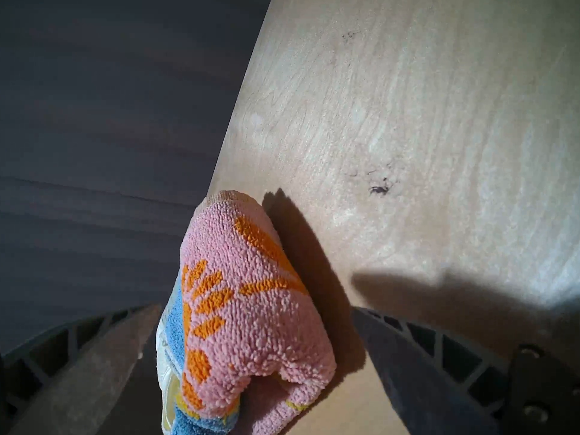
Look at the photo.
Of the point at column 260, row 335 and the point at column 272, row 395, the point at column 272, row 395 is lower.
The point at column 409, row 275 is 0 in above the tabletop.
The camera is 4 in above the tabletop.
